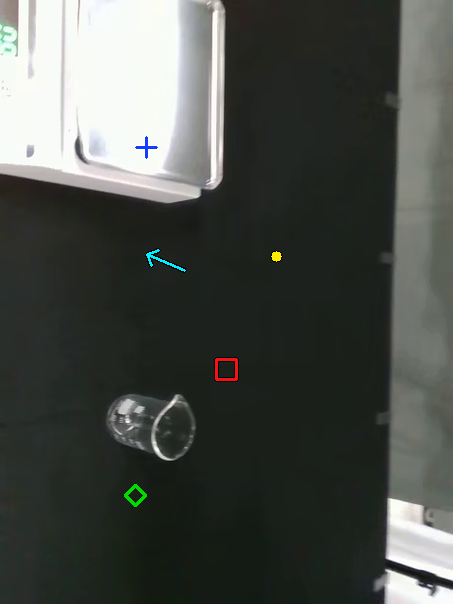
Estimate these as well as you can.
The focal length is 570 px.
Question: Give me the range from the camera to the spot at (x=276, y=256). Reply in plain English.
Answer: By my estimate, the spot at (x=276, y=256) is 77.3 centimetres from the camera.

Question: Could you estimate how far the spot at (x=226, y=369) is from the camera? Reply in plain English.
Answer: Along the camera's viewing axis, the spot at (x=226, y=369) is 70.9 centimetres out.

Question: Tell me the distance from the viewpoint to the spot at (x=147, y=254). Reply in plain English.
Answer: The distance between the lens and the spot at (x=147, y=254) is 61.5 centimetres.

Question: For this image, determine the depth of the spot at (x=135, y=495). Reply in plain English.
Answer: The spot at (x=135, y=495) appears at a camera distance of 61.2 centimetres.

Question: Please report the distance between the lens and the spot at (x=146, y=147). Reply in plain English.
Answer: Measured from the camera, the spot at (x=146, y=147) is 51.3 centimetres away.

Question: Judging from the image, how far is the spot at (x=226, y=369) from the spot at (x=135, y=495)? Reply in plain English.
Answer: The actual distance between the spot at (x=226, y=369) and the spot at (x=135, y=495) is close to 18.3 centimetres.

